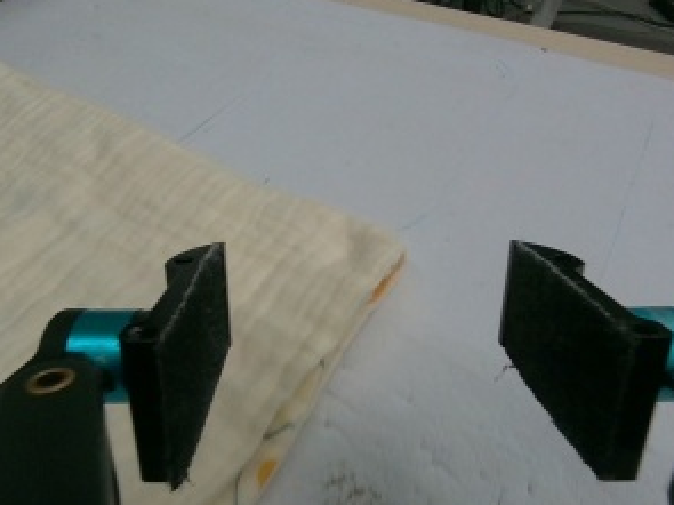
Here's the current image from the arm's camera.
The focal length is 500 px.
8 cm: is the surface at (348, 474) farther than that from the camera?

yes

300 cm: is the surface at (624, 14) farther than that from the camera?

no

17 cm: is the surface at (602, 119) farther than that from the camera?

yes

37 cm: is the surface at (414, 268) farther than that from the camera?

no

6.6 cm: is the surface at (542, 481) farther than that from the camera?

yes

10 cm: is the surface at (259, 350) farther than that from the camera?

yes

